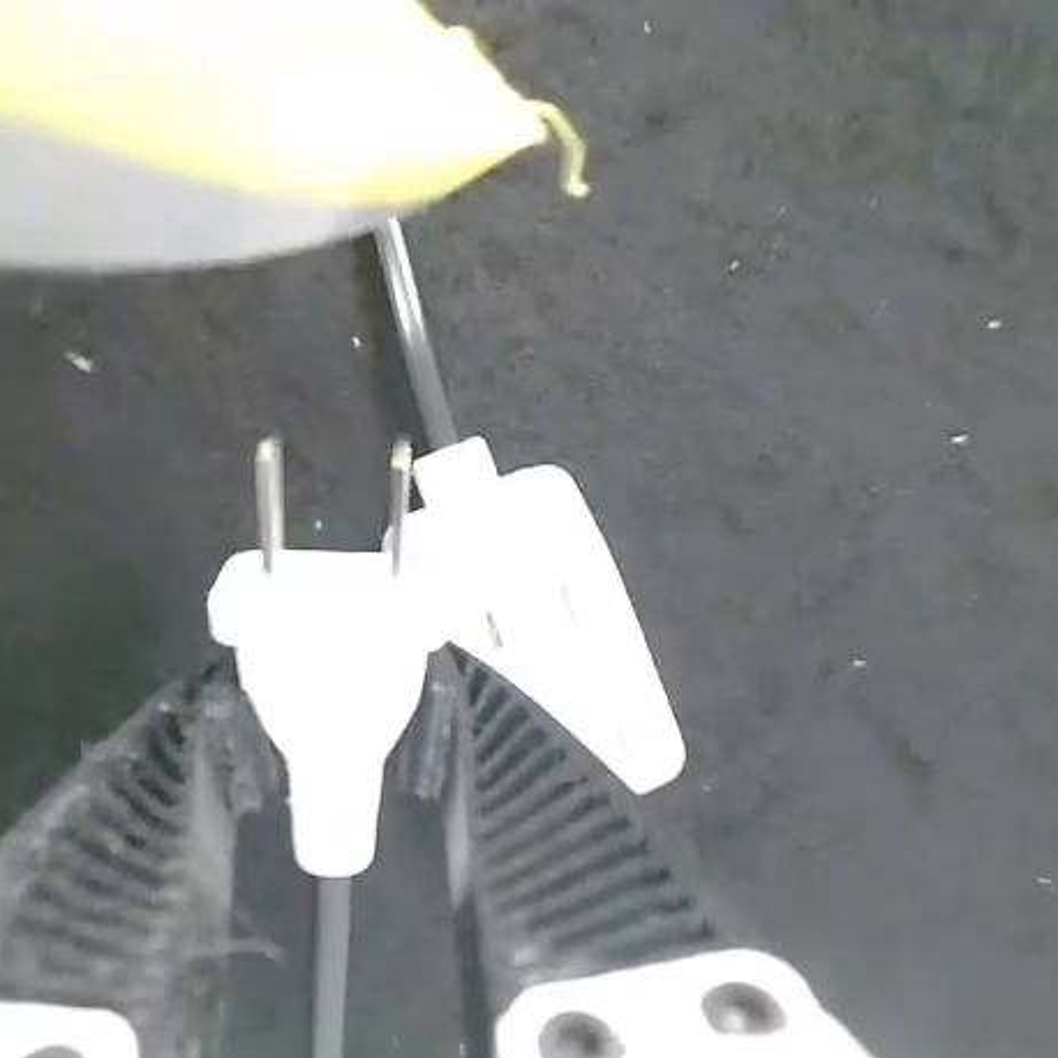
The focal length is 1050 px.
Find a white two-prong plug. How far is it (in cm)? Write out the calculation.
Position in the image: (313, 659)
Opposite edges: (239, 673), (447, 627)
Size in pixels = √((447 - 239)² + (673 - 627)²) = 213 px
Actual size ≈ 2.5 cm
Distance = focal length × actual size / size in pixels = 1050 × 2.5 / 213 = 12.3 cm
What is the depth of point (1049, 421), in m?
0.194
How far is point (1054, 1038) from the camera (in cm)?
19.3
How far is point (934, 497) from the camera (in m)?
0.186
